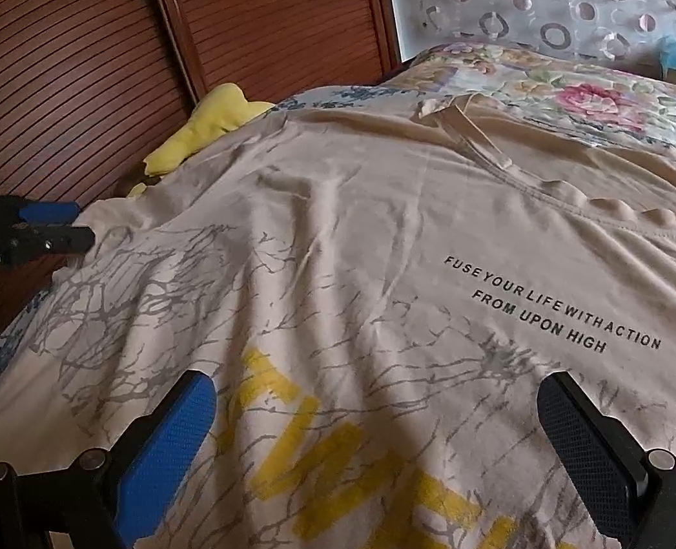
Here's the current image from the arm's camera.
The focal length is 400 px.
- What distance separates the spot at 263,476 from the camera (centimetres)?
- 12.5 centimetres
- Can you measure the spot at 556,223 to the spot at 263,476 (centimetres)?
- 17.8 centimetres
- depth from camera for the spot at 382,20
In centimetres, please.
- 109.5 centimetres
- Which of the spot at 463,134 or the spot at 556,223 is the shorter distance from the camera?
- The spot at 556,223
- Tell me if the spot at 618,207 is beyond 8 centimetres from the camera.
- Yes
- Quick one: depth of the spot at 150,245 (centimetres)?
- 24.8 centimetres
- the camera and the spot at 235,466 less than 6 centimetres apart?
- No
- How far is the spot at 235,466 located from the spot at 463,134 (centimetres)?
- 23.5 centimetres
